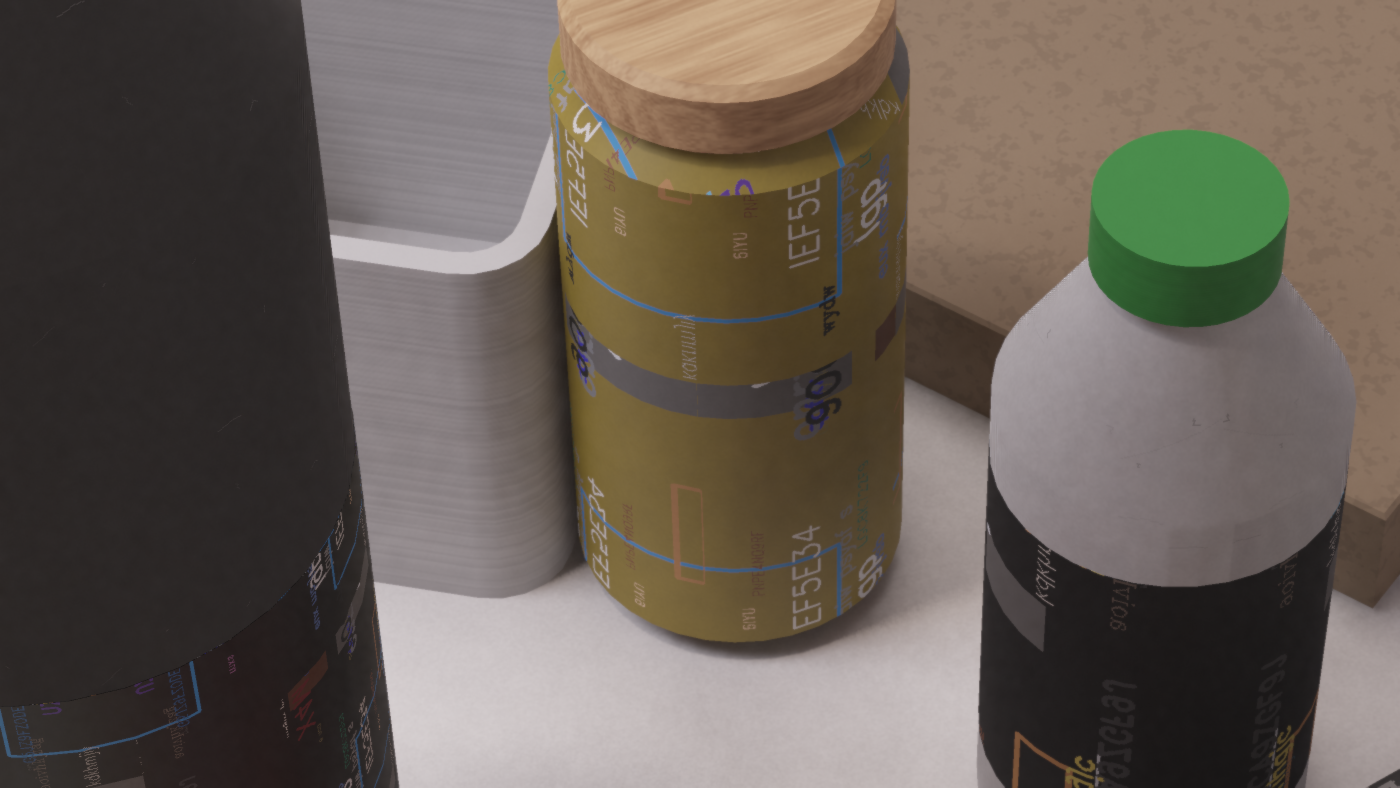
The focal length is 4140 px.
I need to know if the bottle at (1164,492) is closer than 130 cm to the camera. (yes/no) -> yes
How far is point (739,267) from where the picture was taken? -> roughly 67.8 cm
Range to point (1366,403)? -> roughly 75.7 cm
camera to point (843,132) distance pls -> roughly 67.1 cm
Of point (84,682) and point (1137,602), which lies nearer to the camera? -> point (84,682)
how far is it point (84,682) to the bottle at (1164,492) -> roughly 18.0 cm
